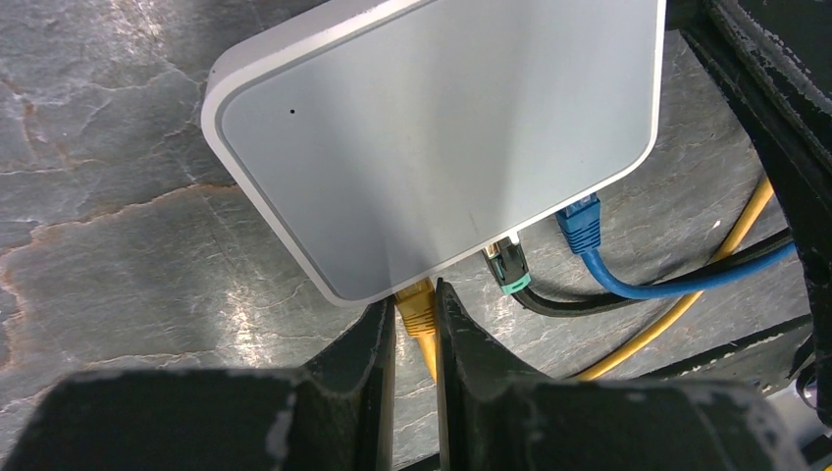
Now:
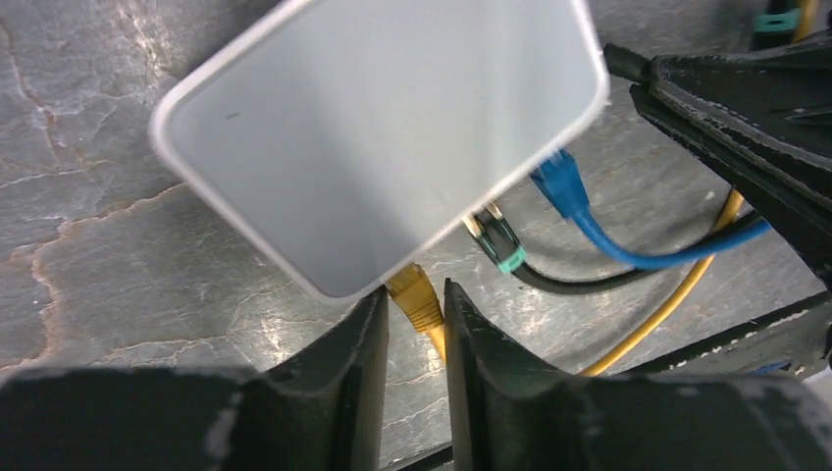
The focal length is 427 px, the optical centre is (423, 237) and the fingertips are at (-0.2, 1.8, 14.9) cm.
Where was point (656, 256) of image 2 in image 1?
[651, 286]
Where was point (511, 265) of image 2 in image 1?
[514, 288]
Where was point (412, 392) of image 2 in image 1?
[404, 406]
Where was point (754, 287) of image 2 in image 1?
[740, 312]
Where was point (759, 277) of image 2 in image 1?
[746, 302]
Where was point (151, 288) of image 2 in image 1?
[136, 300]
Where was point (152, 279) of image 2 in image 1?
[137, 290]
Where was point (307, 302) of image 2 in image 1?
[306, 318]
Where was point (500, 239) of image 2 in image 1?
[512, 264]
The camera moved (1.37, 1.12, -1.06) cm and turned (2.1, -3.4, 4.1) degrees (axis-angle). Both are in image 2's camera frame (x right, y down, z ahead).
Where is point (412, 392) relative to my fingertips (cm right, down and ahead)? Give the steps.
In image 1: (404, 406)
Lens distortion: small
Without the rotation = (404, 406) rotated by (-2.1, 3.4, -4.1) degrees = (442, 424)
Parallax in y = 424 - 392 = 32 px
Pixels from centre = 424 - 237 = 187 px
Depth = (focal length × move down - pixels from centre × move ahead) / parallax = (427 × 1.12 - 187 × (-1.06)) / 32 = (478.24 - (-198.22)) / 32 = 676.46 / 32 = 21.1 cm
Right of the camera = (x - centre x) × depth / focal length = (412 - 423) × 21.1 / 427 = -0.5 cm
Down from the camera = (y - centre y) × depth / focal length = (392 - 237) × 21.1 / 427 = 7.7 cm
Offset = (right, down, depth) - fingertips = (-0.5, 7.7, 21.1) - (-0.2, 1.8, 14.9) = (-0.3, 5.9, 6.2) cm
Between the fingers? no
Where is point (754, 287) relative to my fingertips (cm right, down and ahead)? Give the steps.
In image 1: (740, 312)
Lens distortion: small
Without the rotation = (740, 312) rotated by (-2.1, 3.4, -4.1) degrees = (789, 307)
Parallax in x = 789 - 754 = 35 px
Pixels from centre = 789 - 423 = 366 px
Depth = (focal length × move right - pixels from centre × move ahead) / parallax = (427 × 1.37 - 366 × (-1.06)) / 35 = (584.99 - (-387.96)) / 35 = 972.95 / 35 = 27.8 cm
Right of the camera ≈ 21.9 cm
Down from the camera ≈ 3.3 cm
Offset = (right, down, depth) - fingertips = (21.9, 3.3, 27.8) - (-0.2, 1.8, 14.9) = (22.1, 1.5, 12.9) cm
Between the fingers? no
